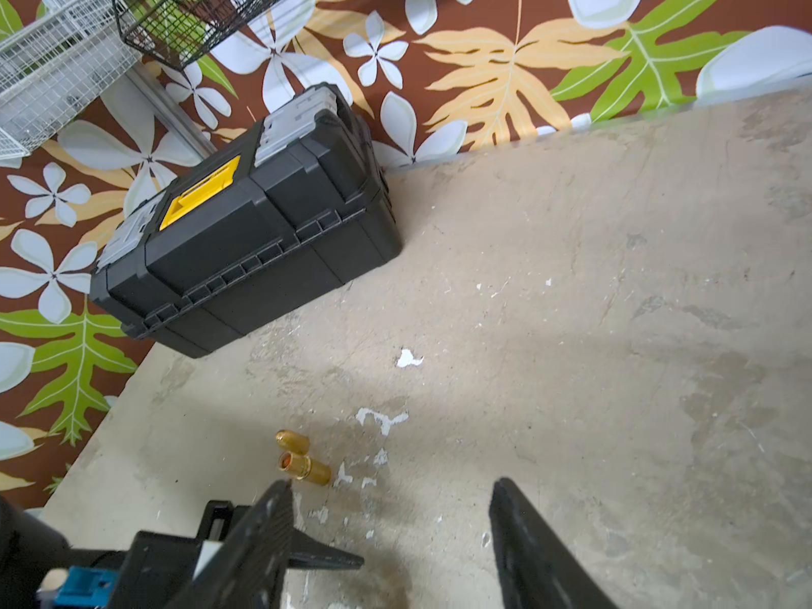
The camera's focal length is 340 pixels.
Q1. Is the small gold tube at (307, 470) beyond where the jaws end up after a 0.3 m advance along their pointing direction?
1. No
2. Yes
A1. 1

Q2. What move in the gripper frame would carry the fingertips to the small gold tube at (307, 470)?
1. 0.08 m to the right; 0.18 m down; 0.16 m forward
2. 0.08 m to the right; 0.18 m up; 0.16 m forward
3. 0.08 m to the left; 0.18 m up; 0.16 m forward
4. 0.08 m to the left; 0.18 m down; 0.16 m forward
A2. 4

